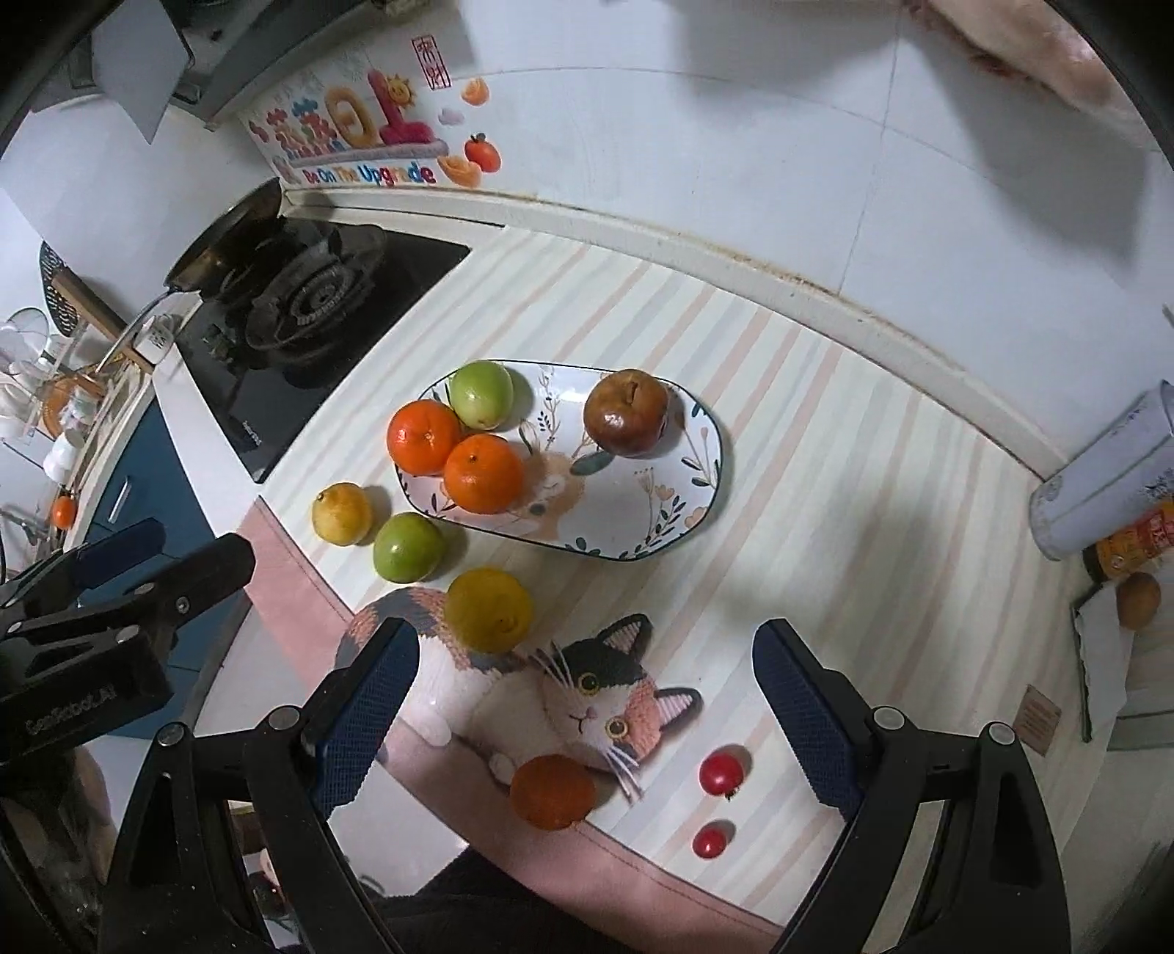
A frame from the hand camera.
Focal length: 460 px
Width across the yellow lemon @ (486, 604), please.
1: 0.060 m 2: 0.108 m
1: 0.060 m
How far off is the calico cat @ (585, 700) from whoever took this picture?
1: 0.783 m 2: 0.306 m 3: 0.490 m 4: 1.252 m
2: 0.306 m
